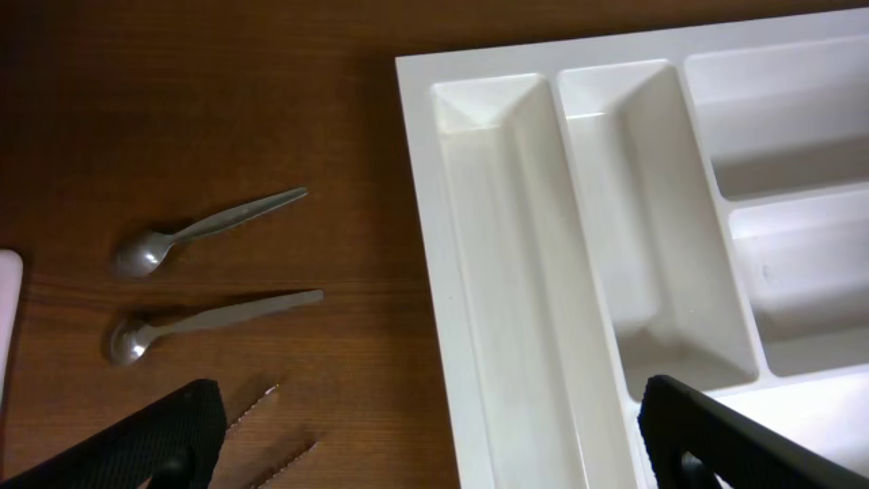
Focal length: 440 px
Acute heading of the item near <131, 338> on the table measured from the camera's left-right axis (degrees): 19
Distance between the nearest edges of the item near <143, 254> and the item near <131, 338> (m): 0.026
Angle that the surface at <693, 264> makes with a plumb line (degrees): 12
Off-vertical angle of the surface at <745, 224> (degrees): 17
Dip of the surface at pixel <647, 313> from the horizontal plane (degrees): 1
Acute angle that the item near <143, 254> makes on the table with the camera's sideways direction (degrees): 26
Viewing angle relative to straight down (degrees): 12
